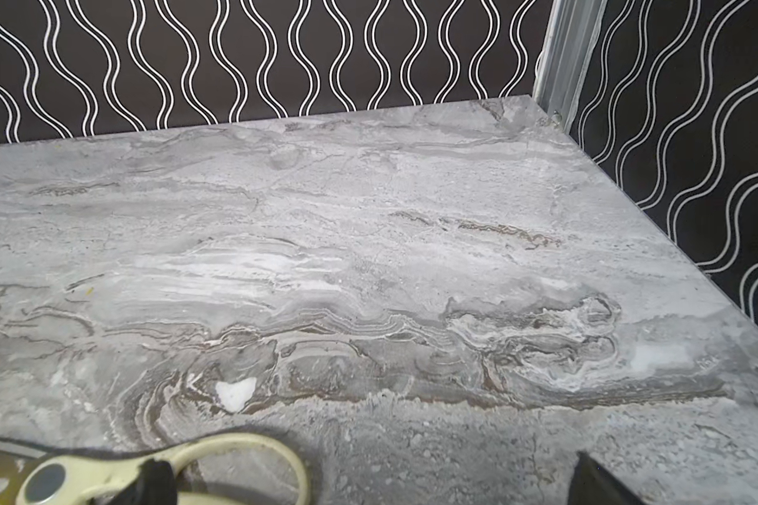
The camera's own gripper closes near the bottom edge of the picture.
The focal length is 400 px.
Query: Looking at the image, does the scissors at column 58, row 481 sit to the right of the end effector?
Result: Nope
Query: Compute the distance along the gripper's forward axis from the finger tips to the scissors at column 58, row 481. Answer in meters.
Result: About 0.052 meters
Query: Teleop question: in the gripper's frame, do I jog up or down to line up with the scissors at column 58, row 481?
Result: Down
